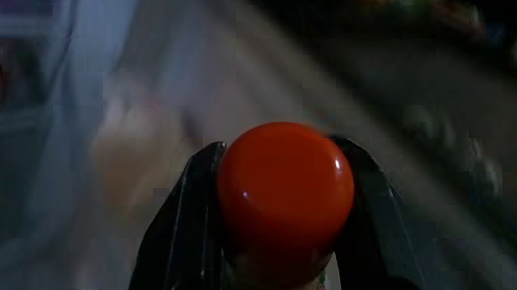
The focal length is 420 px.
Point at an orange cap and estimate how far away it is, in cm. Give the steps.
Location: (285, 181)
Edges: (270, 263), (298, 124)
Span in pixels = sqrt((298 - 270)^2 + (263 - 124)^2) = 142 px
Actual span ≈ 2.7 cm
Depth = focal length * actual span / span in pixels = 420 * 2.7 / 142 = 8.0 cm
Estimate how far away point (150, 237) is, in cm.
7.4
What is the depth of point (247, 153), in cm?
8.0
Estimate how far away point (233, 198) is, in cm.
7.5
